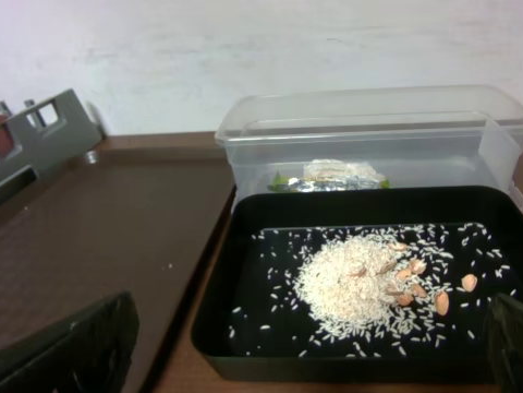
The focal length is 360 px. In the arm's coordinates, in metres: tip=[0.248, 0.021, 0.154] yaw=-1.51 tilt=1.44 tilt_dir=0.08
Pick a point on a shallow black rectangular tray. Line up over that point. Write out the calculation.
Shallow black rectangular tray: at (453, 364)
Going straight down, the gripper lands: below the image
Offset right in the image: about 0.076 m
Offset up in the image: about 0.068 m
Image right, in the arm's axes = (cos(yaw), sin(yaw)) = (cos(-1.51), sin(-1.51)) = (0.061, -0.998)
Image up, in the arm's axes = (-sin(yaw), cos(yaw)) = (0.998, 0.061)
Move = offset right * image right + offset up * image up = 0.076 * (0.061, -0.998) + 0.068 * (0.998, 0.061) = (0.073, -0.072) m
New position = tip + move = (0.248, 0.021) + (0.073, -0.072) = (0.321, -0.051) m
Distance to move = sqrt(0.073^2 + (-0.072)^2) = 0.103 m
Lined up before the move (within 0.02 m)? 0.103 >= 0.02, so no
